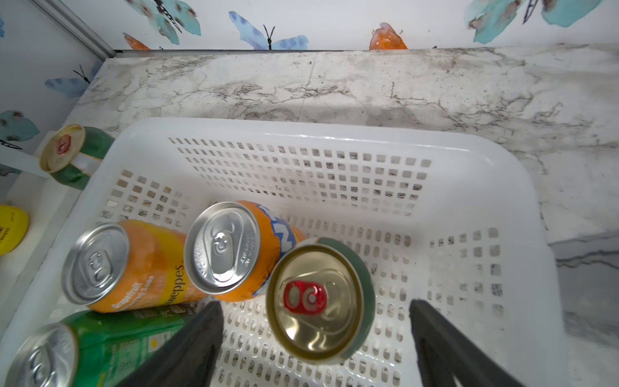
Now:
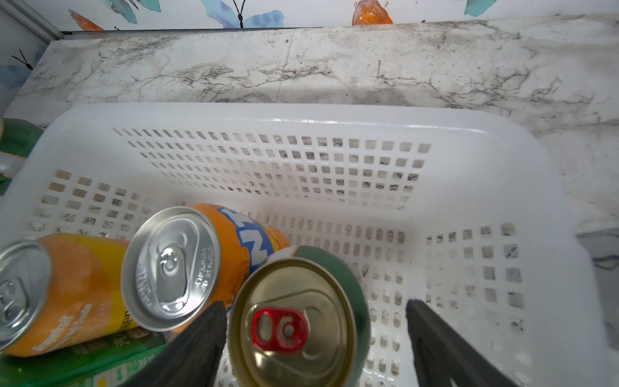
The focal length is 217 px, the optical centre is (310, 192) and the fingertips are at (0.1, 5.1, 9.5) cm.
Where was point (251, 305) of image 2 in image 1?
[282, 279]
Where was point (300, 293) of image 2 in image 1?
[321, 271]
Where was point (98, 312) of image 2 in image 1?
[157, 284]
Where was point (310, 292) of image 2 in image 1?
[329, 271]
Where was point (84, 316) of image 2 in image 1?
[148, 285]
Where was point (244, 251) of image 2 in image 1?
[276, 239]
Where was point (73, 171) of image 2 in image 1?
[134, 171]
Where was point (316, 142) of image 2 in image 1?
[335, 154]
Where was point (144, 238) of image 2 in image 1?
[201, 224]
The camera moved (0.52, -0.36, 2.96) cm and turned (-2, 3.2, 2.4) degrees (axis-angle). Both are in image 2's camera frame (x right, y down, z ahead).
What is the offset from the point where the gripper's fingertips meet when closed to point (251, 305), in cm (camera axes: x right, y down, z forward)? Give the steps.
Same point in image 1: (282, 279)
Lens distortion: small
Corrected for the turn = (282, 279) rotated by (2, -3.2, -2.4) degrees = (274, 272)
Shift in y = 272 − 305 = -33 px
Pixels from centre = 272 − 192 = 80 px
Depth = (focal length × move down − pixels from centre × move ahead) / shift = (217 × (-0.36) − 80 × 2.96) / (-33) = (-78.12 − 236.8) / (-33) = -314.92 / (-33) = 9.5 cm
Right of the camera ≈ -2.6 cm
Down from the camera ≈ 4.6 cm
Offset = (right, down, depth) − fingertips = (-2.6, 4.6, 9.5) − (0.1, 5.1, 9.5) = (-2.7, -0.5, 0.0) cm
Would closing now pinch that exact spot? maybe
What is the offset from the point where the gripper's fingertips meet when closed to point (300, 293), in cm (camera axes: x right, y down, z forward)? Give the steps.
Same point in image 1: (321, 271)
Lens distortion: small
Corrected for the turn = (321, 271) rotated by (2, -3.2, -2.4) degrees = (312, 262)
Shift in y = 262 − 293 = -31 px
Pixels from centre = 262 − 192 = 70 px
Depth = (focal length × move down − pixels from centre × move ahead) / shift = (217 × (-0.36) − 70 × 2.96) / (-31) = (-78.12 − 207.2) / (-31) = -285.32 / (-31) = 9.2 cm
Right of the camera ≈ -0.4 cm
Down from the camera ≈ 4.0 cm
Offset = (right, down, depth) − fingertips = (-0.4, 4.0, 9.2) − (0.1, 5.1, 9.5) = (-0.5, -1.1, -0.3) cm
Would closing now pinch that exact spot? maybe
